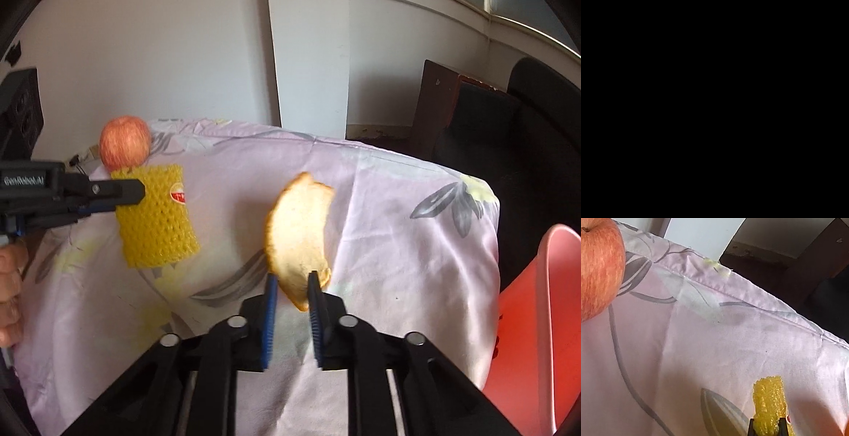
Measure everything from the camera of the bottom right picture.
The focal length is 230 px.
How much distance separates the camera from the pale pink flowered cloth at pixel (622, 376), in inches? 5.7 inches
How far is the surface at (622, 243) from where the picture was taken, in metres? 0.145 metres
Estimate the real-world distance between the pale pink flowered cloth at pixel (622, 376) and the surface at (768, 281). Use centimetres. 116.2 centimetres
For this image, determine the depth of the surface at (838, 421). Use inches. 7.8 inches
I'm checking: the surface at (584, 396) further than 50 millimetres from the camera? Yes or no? yes
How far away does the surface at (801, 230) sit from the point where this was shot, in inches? 47.7 inches
